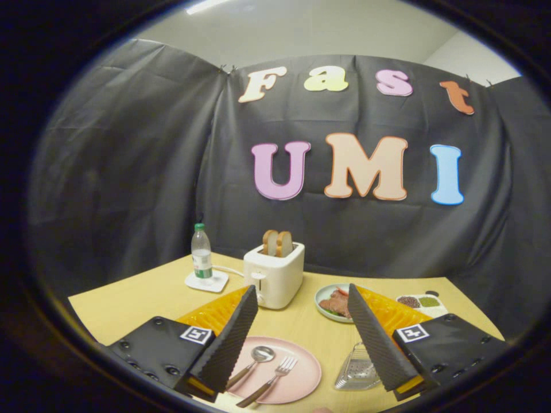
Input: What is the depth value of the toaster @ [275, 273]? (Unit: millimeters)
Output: around 430 millimetres
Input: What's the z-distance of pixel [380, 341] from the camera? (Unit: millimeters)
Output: around 58 millimetres
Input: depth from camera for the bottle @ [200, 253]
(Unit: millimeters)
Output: around 548 millimetres
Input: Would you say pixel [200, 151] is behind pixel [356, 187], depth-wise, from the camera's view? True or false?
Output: true
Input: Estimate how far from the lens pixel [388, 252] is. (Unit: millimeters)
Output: around 646 millimetres
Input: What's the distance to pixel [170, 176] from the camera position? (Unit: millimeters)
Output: around 936 millimetres
